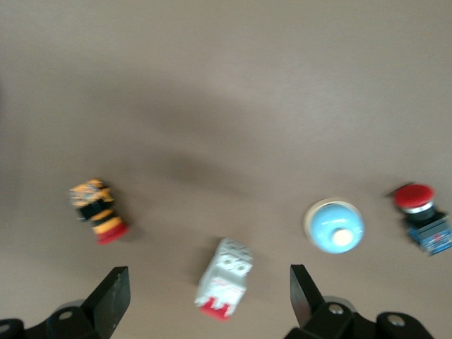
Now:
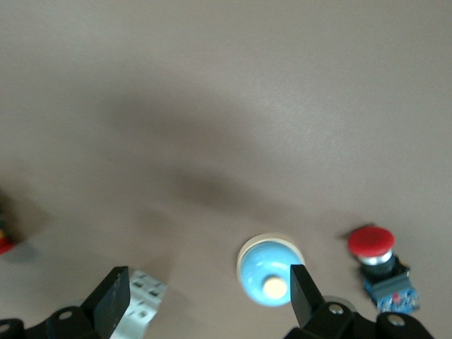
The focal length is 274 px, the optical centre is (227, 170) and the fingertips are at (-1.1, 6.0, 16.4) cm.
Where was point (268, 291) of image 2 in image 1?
[337, 241]
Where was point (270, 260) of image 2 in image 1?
[334, 218]
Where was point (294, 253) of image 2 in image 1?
[352, 211]
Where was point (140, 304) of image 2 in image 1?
[239, 260]
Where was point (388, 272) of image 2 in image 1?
[430, 218]
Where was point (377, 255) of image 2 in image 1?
[419, 206]
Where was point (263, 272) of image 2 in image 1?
[330, 228]
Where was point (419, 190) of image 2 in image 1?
[450, 150]
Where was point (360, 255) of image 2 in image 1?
[404, 207]
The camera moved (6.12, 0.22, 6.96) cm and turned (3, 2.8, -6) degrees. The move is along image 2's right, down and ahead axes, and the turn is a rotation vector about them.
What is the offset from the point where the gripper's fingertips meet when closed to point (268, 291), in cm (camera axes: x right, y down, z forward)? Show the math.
Same point in image 1: (337, 241)
Lens distortion: small
With the camera's turn undone = (337, 241) rotated by (-3, -2.8, 6) degrees = (315, 266)
Parallax in x = 315 - 268 = 47 px
Pixels from centre = 315 - 227 = 88 px
Depth = (focal length * move right - pixels from centre * move ahead) / parallax = (274 * 6.12 - 88 * 6.96) / 47 = (1676.88 - 612.48) / 47 = 1064.4 / 47 = 22.6 cm
Right of the camera = (x - centre x) * depth / focal length = (268 - 227) * 22.6 / 274 = 3.4 cm
Down from the camera = (y - centre y) * depth / focal length = (291 - 170) * 22.6 / 274 = 10.0 cm
From the fingertips = (right, down, depth) - fingertips = (3.4, 10.0, 22.6) - (-1.1, 6.0, 16.4) = (4.5, 4.0, 6.2) cm
If I closed now, would that point be between the fingertips? no
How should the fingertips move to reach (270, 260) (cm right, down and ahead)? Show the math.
Same point in image 1: (334, 218)
Lens distortion: small
With the camera's turn undone = (334, 218) rotated by (-3, -2.8, 6) degrees = (314, 242)
Parallax in x = 314 - 270 = 44 px
Pixels from centre = 314 - 227 = 87 px
Depth = (focal length * move right - pixels from centre * move ahead) / parallax = (274 * 6.12 - 87 * 6.96) / 44 = (1676.88 - 605.52) / 44 = 1071.36 / 44 = 24.3 cm
Right of the camera = (x - centre x) * depth / focal length = (270 - 227) * 24.3 / 274 = 3.8 cm
Down from the camera = (y - centre y) * depth / focal length = (260 - 170) * 24.3 / 274 = 8.0 cm
From the fingertips = (right, down, depth) - fingertips = (3.8, 8.0, 24.3) - (-1.1, 6.0, 16.4) = (4.9, 2.0, 7.9) cm
If I closed now, would that point be between the fingertips? no
